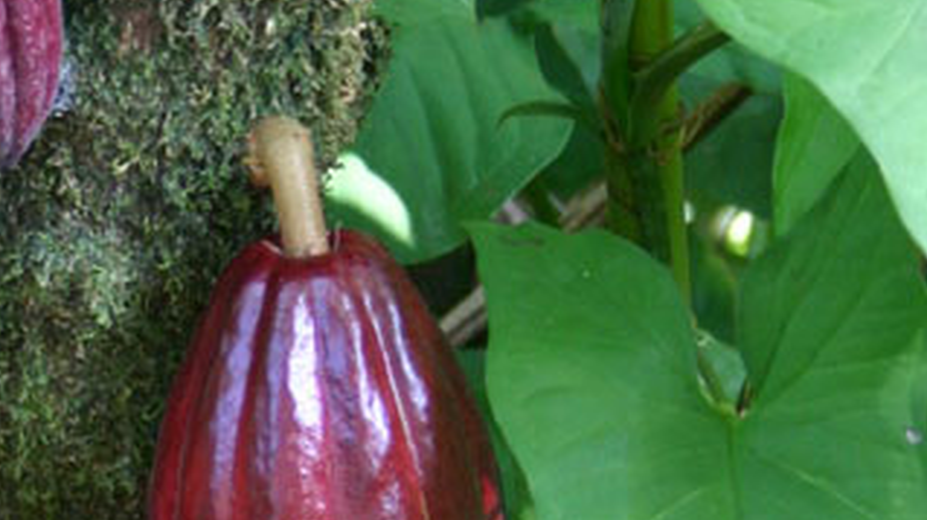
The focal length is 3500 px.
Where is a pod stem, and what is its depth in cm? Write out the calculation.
Position in the image: (292, 184)
Endpoints: (271, 114), (312, 254)
Size in the image = √((312 - 271)² + (254 - 114)²) = 146 px
Physical size ≈ 3.4 cm
Distance = focal length · physical size / size in the image = 3500 · 3.4 / 146 = 81.5 cm
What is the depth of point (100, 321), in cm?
84.3
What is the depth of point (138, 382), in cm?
85.3
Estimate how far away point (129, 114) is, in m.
0.83
